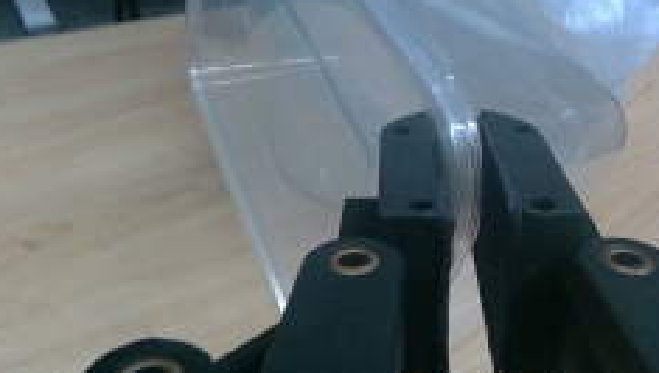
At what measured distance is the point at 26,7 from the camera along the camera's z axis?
1.58m

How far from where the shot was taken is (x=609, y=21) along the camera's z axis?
0.802 ft

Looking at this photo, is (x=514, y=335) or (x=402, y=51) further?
(x=402, y=51)

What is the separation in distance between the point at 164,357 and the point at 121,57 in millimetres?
446

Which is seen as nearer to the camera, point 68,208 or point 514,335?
point 514,335

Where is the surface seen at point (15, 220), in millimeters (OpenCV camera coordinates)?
(-169, 17, 352)

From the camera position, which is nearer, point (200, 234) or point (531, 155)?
point (531, 155)

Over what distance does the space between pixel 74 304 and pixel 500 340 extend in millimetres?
281

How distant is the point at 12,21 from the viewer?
1600mm

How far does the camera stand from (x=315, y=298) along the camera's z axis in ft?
0.22

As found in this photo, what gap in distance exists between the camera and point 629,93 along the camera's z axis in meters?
0.53

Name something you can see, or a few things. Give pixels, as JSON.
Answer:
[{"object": "clear plastic container", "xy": [340, 77]}]

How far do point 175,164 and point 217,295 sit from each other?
10.3cm

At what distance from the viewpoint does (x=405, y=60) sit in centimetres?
10.9

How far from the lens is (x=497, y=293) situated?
85 millimetres

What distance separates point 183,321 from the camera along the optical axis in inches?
12.58

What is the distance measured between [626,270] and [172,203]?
1.081 feet

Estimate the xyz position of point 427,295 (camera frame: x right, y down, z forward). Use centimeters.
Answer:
(1.3, 1.5, 8.1)
